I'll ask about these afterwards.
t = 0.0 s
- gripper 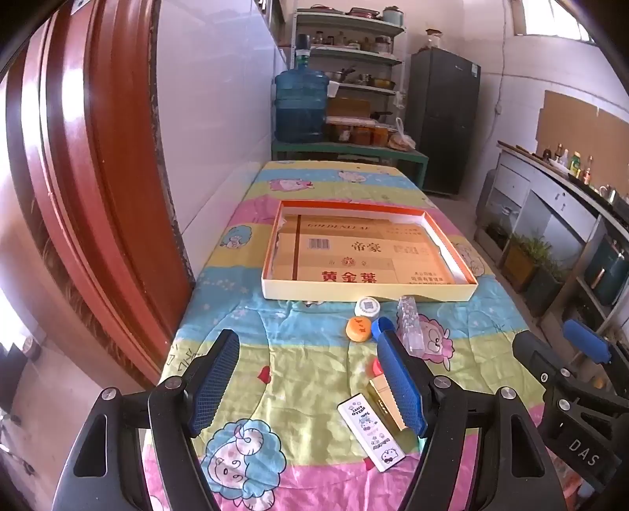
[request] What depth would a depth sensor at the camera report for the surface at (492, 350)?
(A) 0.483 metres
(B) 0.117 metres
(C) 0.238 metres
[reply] C
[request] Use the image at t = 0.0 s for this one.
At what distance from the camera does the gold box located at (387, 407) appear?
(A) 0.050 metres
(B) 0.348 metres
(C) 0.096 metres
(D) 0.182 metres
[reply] D
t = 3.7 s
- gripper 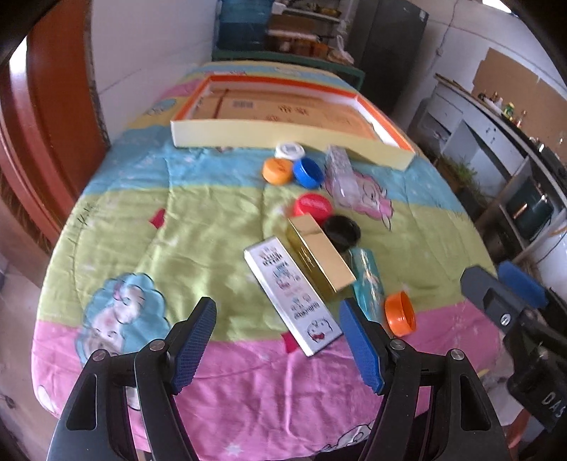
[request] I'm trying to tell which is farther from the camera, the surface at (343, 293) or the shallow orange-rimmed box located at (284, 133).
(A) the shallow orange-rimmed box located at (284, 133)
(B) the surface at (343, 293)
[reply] A
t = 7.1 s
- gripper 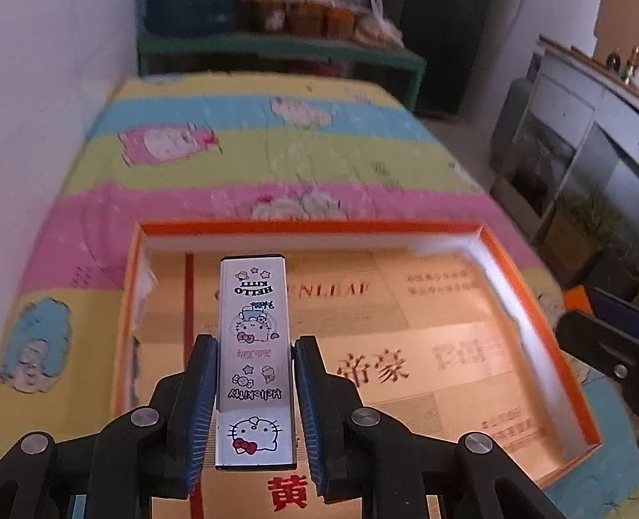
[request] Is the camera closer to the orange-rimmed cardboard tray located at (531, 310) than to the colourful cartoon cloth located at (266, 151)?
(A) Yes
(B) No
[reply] A
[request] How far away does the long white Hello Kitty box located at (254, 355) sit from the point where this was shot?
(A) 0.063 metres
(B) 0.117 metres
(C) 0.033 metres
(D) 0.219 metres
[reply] B
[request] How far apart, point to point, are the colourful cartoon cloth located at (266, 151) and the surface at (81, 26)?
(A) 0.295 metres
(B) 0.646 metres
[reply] A
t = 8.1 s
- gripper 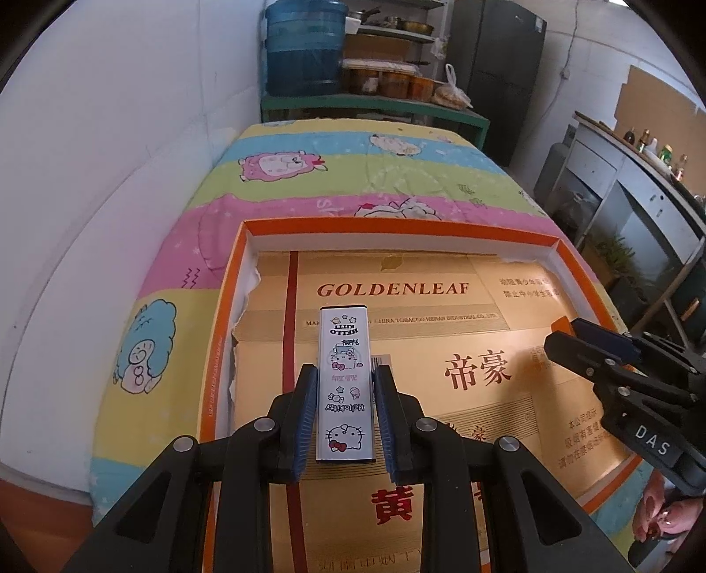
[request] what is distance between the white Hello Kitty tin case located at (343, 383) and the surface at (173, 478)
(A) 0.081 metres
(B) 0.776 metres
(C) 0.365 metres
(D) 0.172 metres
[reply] A
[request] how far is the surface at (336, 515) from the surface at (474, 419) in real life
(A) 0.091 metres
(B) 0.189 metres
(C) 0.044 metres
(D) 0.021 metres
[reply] A
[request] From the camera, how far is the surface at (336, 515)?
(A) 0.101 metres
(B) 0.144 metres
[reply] A
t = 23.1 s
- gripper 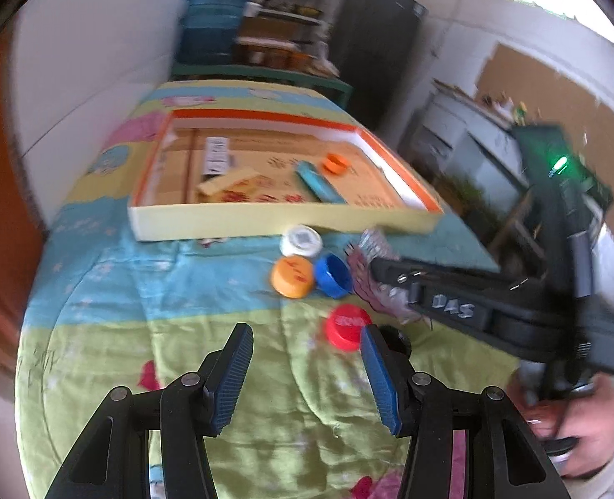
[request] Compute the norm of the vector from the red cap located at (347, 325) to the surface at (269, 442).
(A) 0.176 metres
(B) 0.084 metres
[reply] B
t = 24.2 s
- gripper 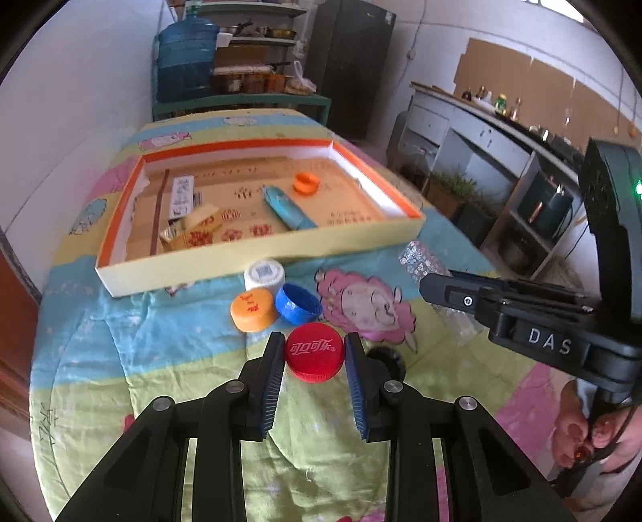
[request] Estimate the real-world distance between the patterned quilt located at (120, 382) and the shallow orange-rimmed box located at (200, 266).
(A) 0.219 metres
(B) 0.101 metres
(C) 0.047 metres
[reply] B
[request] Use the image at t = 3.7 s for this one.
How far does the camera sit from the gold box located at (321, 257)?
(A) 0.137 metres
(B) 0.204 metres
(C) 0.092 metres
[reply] A
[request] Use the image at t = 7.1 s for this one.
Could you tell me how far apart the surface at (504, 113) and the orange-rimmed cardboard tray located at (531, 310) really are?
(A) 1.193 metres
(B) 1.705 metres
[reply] B
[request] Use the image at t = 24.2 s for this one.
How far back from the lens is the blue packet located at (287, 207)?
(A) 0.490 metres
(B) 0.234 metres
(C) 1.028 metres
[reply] B
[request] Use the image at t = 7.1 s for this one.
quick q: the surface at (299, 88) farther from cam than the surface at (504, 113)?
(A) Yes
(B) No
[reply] B
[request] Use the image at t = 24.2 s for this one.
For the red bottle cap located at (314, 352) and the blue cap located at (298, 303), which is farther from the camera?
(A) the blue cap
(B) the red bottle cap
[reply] A
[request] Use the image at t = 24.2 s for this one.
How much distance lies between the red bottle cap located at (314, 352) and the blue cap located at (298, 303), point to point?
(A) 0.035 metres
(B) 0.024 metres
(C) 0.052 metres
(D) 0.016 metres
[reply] C
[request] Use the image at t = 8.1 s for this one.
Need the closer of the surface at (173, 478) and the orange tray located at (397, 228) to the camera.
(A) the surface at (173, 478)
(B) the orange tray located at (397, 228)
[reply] A
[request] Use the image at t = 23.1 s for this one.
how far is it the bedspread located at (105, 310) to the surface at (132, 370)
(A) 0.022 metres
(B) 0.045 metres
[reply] B
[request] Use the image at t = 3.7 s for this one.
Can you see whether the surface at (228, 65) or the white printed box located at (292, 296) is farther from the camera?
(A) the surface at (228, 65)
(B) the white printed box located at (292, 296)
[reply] A
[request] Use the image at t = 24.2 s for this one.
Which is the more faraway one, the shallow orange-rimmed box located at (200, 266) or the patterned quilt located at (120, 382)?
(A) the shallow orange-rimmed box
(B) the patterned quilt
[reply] A
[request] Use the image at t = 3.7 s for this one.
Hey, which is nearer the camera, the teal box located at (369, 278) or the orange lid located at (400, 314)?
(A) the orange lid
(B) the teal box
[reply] A
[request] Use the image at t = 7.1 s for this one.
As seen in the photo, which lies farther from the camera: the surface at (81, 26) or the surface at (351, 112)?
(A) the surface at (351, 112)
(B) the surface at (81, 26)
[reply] A
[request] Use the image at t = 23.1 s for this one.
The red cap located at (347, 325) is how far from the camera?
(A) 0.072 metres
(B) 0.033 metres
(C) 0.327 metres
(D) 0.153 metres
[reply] D
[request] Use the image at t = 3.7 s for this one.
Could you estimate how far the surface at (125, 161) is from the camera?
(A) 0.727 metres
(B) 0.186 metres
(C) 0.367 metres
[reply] B
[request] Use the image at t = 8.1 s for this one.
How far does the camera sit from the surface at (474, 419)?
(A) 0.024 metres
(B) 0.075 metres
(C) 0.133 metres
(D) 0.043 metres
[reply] C
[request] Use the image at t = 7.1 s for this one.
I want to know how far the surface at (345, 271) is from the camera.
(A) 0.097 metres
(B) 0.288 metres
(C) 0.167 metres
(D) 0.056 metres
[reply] B
